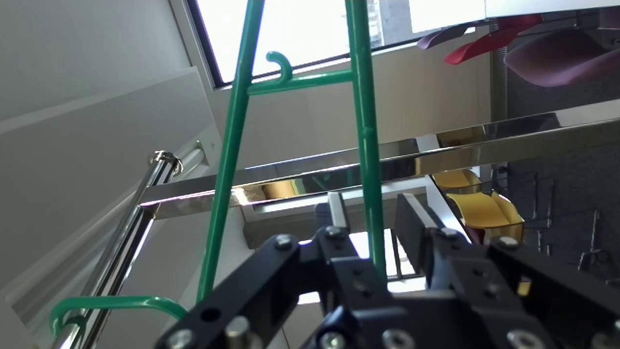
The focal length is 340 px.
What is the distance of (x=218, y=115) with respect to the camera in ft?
11.750

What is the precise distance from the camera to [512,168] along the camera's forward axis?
3.123 metres

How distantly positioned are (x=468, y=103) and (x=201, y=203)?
353.0 centimetres

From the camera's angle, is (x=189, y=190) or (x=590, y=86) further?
(x=590, y=86)

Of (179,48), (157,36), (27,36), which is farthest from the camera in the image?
(179,48)

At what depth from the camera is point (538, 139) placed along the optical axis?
262 millimetres

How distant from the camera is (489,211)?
2307 millimetres

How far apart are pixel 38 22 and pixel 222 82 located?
6.898ft

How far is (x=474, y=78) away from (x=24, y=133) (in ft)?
11.166

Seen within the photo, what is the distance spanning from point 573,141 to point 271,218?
384.6 cm

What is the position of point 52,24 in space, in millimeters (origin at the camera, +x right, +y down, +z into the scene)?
(-1292, -754, 1664)

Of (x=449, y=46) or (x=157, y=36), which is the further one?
(x=449, y=46)

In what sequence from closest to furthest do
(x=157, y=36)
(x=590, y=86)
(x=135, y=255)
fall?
(x=135, y=255) < (x=590, y=86) < (x=157, y=36)

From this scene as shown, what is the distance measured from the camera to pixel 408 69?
10.730ft

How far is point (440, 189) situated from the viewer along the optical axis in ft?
9.381

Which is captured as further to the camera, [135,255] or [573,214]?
[573,214]

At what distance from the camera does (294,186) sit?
29.5 cm

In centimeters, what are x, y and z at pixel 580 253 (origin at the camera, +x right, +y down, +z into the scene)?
(186.0, 54.5, 235.1)

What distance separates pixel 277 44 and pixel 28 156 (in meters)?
2.774

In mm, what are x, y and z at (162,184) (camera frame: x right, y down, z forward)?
(-144, 10, 325)

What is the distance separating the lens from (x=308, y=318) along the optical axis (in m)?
4.557

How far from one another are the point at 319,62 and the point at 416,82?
98.6 centimetres

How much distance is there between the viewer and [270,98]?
3.484 m
